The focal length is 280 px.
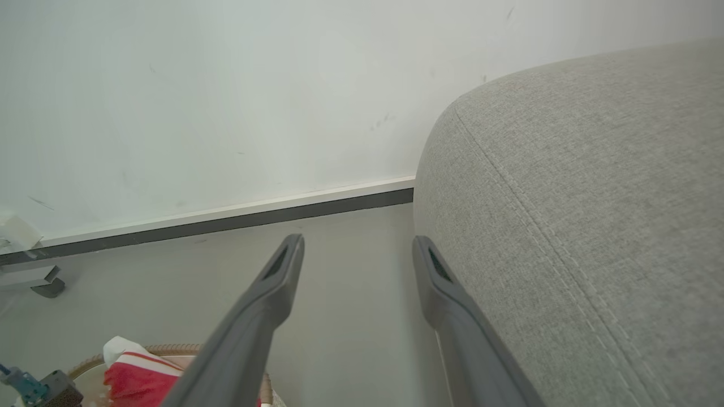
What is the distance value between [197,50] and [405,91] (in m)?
0.348

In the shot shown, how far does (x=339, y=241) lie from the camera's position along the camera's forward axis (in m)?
0.601

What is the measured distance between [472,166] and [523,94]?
0.075 metres

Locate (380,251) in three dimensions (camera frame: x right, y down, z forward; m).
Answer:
(0.040, 0.053, 0.564)

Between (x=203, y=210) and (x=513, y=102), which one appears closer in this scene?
(x=513, y=102)

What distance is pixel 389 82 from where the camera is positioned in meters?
0.473

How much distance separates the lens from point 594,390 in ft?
0.315

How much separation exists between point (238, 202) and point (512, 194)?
60.6 centimetres

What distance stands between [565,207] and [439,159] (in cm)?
12.8

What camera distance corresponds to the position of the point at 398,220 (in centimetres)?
62.1

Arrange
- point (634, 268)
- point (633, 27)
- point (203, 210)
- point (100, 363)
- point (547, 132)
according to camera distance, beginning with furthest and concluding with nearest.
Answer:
point (203, 210)
point (633, 27)
point (100, 363)
point (547, 132)
point (634, 268)

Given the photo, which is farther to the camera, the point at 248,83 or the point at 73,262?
the point at 73,262

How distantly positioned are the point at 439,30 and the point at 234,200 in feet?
1.736

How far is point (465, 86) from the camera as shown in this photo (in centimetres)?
48.1

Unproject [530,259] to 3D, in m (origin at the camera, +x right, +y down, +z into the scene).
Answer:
(0.086, 0.017, 0.137)

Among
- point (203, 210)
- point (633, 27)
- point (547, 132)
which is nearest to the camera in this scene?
point (547, 132)

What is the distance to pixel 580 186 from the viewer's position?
13.8cm

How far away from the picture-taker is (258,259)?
59.6 centimetres

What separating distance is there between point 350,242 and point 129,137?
48.5 cm

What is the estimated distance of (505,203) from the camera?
6.42 inches

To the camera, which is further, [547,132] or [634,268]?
[547,132]

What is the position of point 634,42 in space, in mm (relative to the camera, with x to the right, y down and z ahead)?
(468, -314, 431)

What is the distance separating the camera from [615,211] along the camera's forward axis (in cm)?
12.1
